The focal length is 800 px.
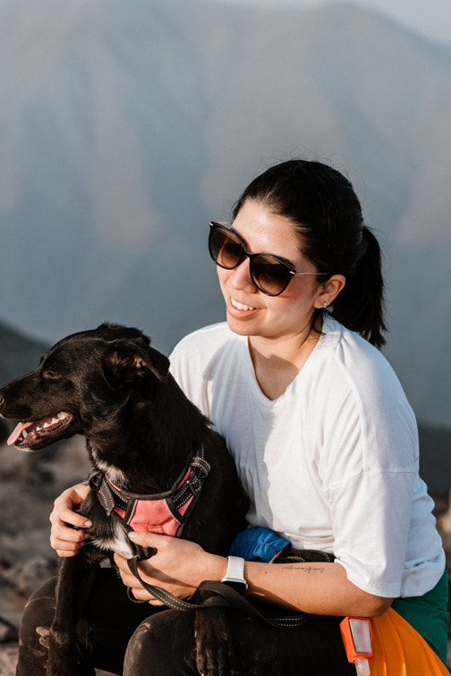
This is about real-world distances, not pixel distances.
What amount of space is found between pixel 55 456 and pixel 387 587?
25.3 feet

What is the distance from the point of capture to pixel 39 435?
2382 mm

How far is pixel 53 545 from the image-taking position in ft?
7.55

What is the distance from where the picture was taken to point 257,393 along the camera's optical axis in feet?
7.29

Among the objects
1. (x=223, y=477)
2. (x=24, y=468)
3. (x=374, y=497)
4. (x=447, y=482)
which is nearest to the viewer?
(x=374, y=497)

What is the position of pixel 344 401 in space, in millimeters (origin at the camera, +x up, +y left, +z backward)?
(-153, -287, -1947)

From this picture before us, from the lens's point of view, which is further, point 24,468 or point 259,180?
point 24,468

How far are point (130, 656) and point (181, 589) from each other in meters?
0.22

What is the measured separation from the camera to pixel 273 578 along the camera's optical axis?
1.92m

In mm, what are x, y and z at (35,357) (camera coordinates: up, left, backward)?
(-337, 3324, -13919)

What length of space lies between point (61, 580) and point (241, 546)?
0.48 meters

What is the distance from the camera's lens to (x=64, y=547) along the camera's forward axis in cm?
221

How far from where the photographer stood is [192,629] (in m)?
1.85

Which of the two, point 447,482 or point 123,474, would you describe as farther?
point 447,482

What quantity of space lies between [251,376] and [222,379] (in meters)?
0.16

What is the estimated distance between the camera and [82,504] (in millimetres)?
2322

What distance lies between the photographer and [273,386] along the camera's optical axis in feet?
7.26

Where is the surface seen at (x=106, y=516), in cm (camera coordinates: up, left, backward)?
(-50, 33, -223)

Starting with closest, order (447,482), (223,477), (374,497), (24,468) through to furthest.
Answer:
(374,497)
(223,477)
(24,468)
(447,482)

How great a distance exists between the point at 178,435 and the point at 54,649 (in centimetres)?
64

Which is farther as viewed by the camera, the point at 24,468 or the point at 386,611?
the point at 24,468

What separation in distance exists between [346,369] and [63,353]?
892 mm

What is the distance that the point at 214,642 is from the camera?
1.78m
